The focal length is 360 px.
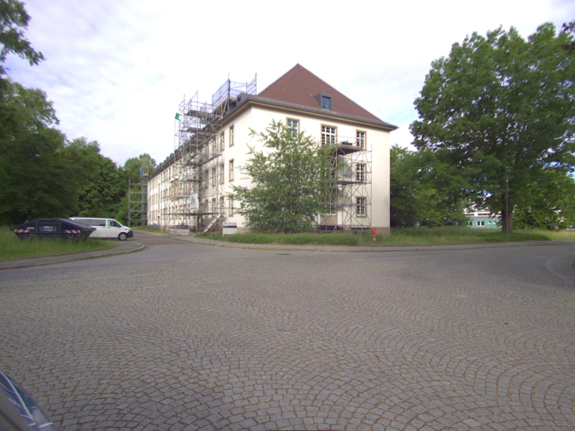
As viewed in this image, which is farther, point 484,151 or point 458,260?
point 484,151

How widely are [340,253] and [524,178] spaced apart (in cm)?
2251

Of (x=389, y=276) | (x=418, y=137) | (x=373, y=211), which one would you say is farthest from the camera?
(x=373, y=211)

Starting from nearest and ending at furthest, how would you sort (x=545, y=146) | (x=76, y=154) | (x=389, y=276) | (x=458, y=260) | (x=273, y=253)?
(x=389, y=276) → (x=458, y=260) → (x=273, y=253) → (x=545, y=146) → (x=76, y=154)

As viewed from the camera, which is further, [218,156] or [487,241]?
[218,156]

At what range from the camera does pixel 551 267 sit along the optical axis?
12.5m

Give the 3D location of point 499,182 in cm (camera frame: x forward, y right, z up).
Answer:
(2851, 1726, 257)

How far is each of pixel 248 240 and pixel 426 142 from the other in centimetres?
2231

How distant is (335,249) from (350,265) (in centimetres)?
874

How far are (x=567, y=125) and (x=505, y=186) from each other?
242 inches

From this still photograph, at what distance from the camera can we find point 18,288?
8047mm

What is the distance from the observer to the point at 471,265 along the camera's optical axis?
12.5 metres

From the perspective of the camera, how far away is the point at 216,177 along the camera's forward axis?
135 feet

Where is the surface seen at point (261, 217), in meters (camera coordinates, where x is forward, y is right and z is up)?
(27.42, -1.93, -0.13)

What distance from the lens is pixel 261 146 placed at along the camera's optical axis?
32.4 meters

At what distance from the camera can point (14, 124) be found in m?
30.8

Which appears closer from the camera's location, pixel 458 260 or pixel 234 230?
pixel 458 260

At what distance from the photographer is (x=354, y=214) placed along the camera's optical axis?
37356mm

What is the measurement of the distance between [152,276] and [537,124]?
96.5ft

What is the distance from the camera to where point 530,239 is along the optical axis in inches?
1160

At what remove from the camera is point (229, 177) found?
122 feet

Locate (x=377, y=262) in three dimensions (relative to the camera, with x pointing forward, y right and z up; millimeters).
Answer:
(13320, 3370, -1716)

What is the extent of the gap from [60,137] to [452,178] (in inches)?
2062
